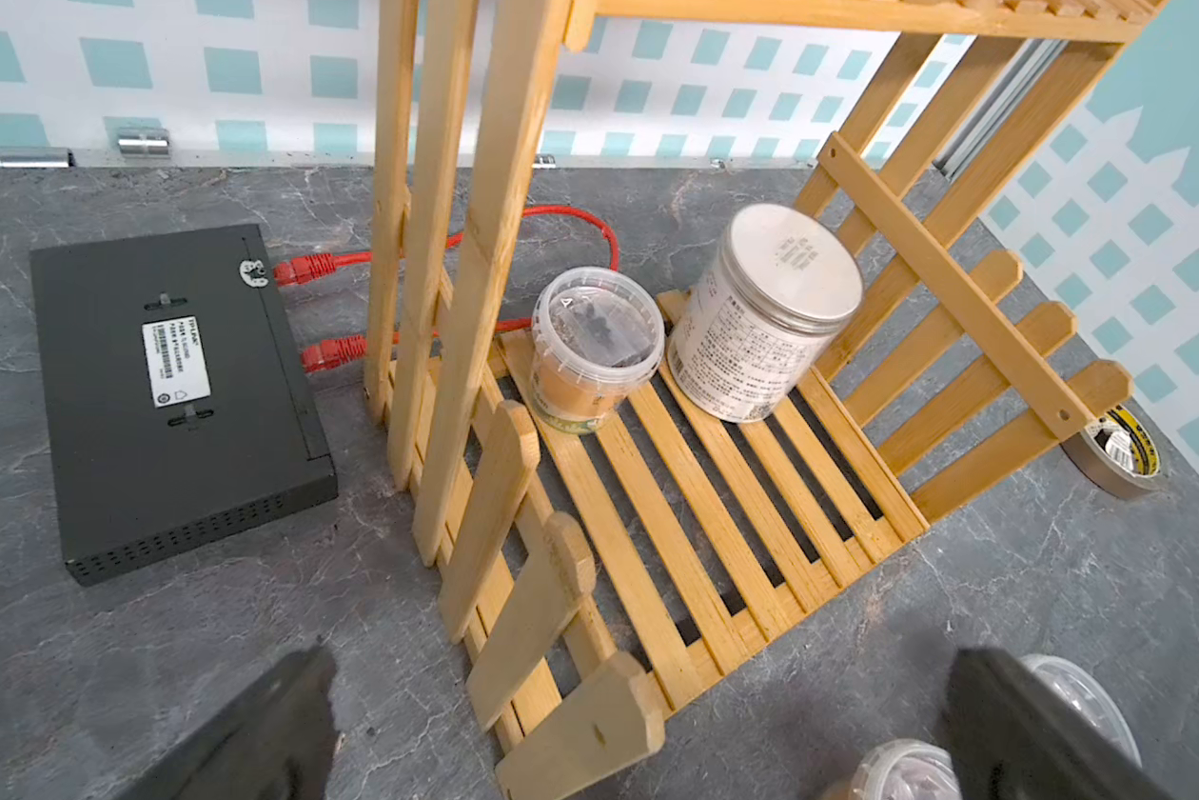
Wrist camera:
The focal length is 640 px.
Wider than 20 centimeters? I mean the white-lidded canister at x=773, y=302. Yes or no?

No.

How long would a straight line from the black box at x=183, y=421 to the white-lidded canister at x=773, y=302 be in cm? Digits only.

28.5

Along its longest axis, how long is the white-lidded canister at x=773, y=302 in cm? Digits only.

12.7

In this picture, how far from the camera is the white-lidded canister at x=773, y=302 in cm? Digits only.

33.3

